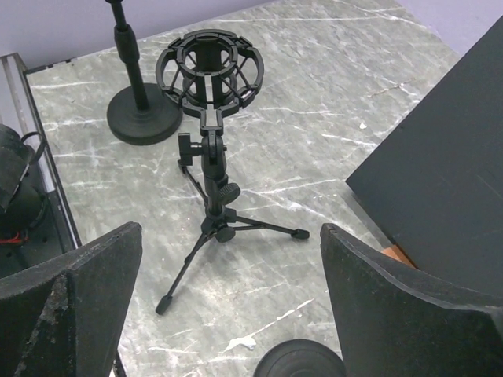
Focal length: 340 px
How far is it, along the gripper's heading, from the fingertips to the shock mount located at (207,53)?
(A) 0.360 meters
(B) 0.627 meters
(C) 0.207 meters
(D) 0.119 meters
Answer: C
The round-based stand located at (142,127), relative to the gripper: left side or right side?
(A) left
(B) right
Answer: A
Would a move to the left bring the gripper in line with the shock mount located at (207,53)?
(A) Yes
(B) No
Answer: A
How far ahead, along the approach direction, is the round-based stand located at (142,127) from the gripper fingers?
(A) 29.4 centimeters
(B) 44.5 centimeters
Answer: A
